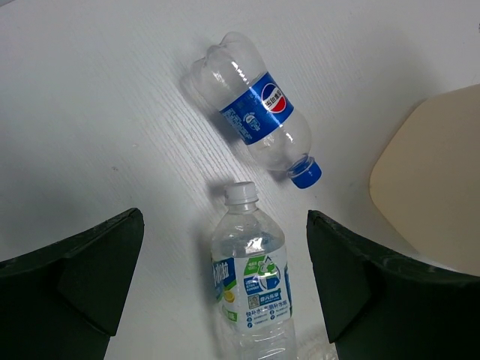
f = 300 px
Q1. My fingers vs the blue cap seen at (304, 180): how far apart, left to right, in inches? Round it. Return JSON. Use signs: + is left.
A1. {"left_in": -3}

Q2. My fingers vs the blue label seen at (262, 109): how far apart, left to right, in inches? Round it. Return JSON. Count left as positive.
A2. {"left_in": -1}

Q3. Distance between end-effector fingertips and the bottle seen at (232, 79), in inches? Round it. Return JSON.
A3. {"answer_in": 6}

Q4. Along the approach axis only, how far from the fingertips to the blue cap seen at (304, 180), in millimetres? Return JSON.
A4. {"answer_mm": 105}

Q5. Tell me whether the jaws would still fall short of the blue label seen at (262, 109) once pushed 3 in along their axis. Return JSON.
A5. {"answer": true}

